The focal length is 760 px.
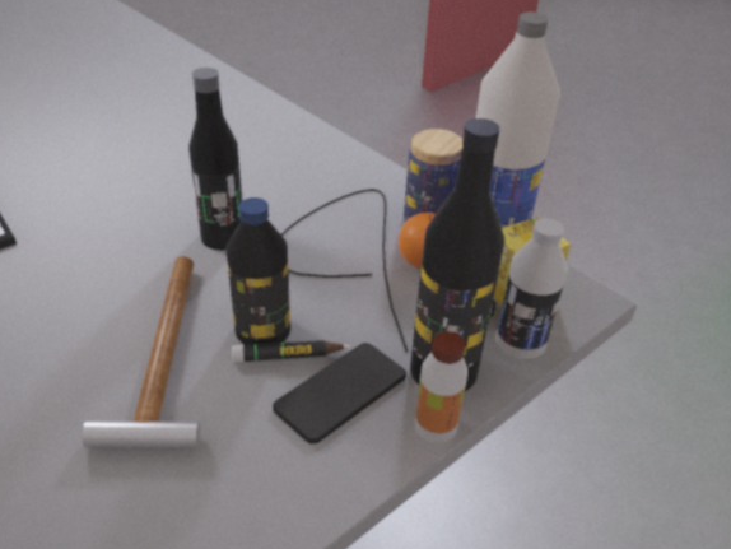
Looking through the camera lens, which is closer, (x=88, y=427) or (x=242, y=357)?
(x=88, y=427)

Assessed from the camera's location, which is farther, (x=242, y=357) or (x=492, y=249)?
(x=242, y=357)

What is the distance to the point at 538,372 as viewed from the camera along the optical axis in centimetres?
84.4

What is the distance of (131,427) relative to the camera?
0.730m

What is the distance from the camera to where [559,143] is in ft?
8.731

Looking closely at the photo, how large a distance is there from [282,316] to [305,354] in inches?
1.95

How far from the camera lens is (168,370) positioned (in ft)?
2.636

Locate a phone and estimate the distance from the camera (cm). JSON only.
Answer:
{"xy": [339, 392], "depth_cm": 79.8}

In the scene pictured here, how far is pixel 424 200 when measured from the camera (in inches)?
39.34

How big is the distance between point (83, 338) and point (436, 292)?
16.35 inches

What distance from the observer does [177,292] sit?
887 mm

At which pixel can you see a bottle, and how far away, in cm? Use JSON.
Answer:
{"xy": [532, 293], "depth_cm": 79.7}

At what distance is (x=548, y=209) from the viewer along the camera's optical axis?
7.704 feet

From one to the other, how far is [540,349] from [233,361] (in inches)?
13.59

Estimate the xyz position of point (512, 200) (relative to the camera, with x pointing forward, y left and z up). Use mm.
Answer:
(905, -174, 87)

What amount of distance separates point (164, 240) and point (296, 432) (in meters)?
0.372

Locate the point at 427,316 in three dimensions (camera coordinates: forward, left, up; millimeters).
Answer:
(757, -62, -42)

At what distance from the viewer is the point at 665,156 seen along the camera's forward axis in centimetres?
262.0
